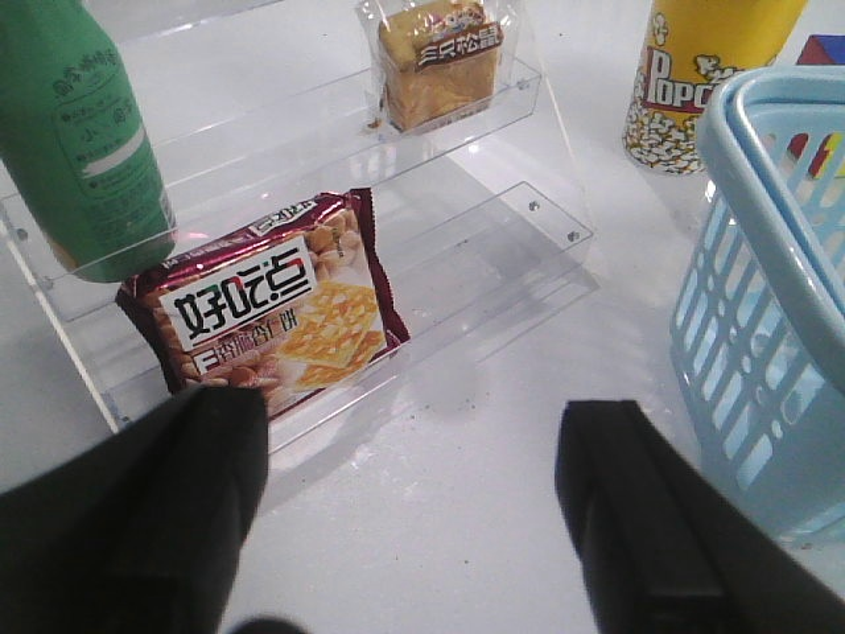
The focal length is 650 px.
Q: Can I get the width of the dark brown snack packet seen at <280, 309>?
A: about 13.5 centimetres
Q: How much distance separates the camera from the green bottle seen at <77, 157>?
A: about 29.6 centimetres
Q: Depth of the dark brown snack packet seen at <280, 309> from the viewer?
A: about 36.0 centimetres
